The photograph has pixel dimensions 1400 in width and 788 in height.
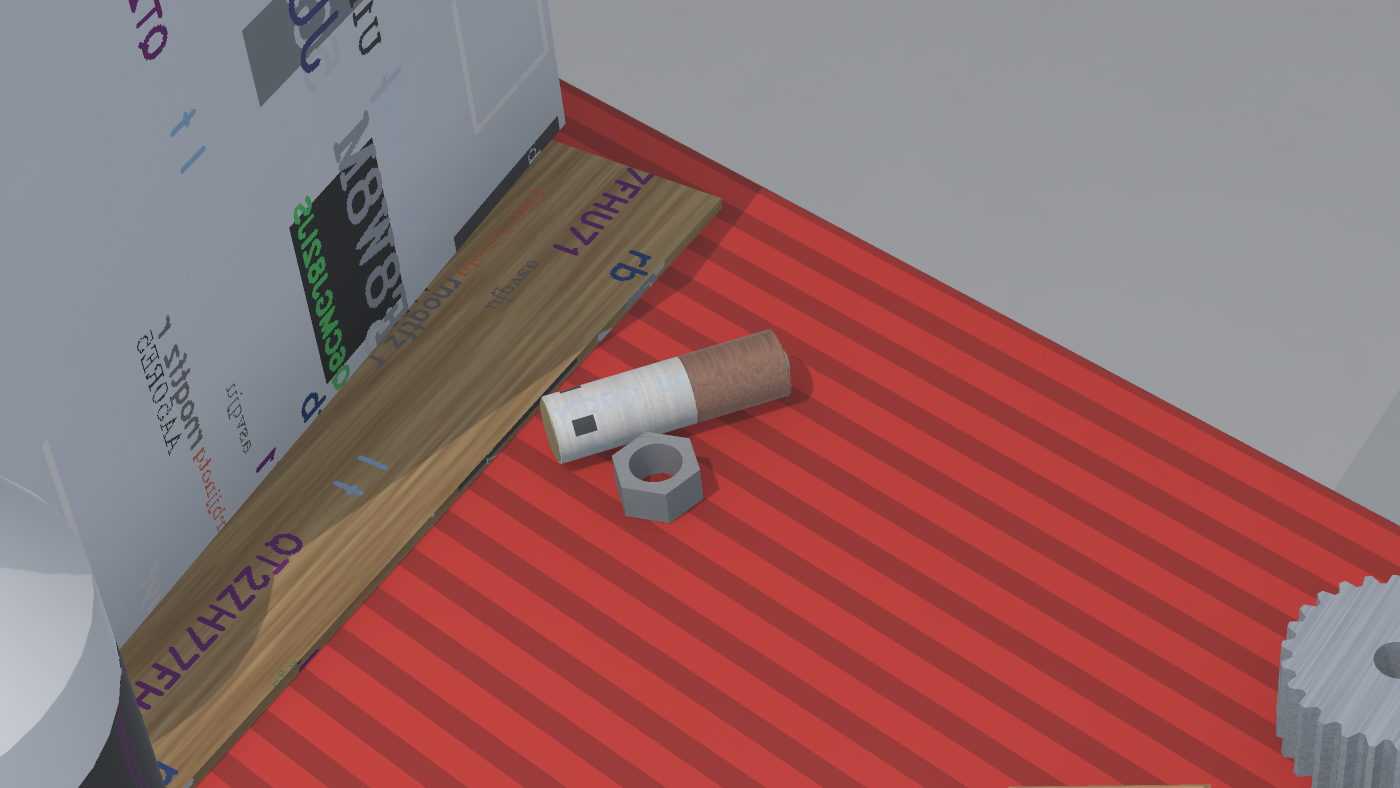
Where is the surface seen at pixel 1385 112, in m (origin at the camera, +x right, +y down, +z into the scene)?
(0.431, -0.177, 1.838)

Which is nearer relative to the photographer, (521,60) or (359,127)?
(359,127)

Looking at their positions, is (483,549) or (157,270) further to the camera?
(483,549)

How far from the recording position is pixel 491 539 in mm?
584

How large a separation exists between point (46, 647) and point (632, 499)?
197mm

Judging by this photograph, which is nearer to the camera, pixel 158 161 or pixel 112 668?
pixel 112 668

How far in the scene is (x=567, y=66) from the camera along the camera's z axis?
194.4 centimetres

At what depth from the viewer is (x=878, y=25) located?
76.66 inches

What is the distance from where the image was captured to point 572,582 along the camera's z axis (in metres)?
0.573

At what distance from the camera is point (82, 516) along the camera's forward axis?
0.542 meters

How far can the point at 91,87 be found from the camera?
1.670 feet

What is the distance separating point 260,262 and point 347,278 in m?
0.034

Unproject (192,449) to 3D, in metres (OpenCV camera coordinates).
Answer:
(-0.099, 0.011, 0.569)

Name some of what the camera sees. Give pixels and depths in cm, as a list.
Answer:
- nut (656, 461): 59.1 cm

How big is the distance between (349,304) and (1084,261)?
119.4cm

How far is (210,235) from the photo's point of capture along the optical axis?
0.555 meters

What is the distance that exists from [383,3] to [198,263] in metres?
0.071

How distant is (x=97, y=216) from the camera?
20.51 inches
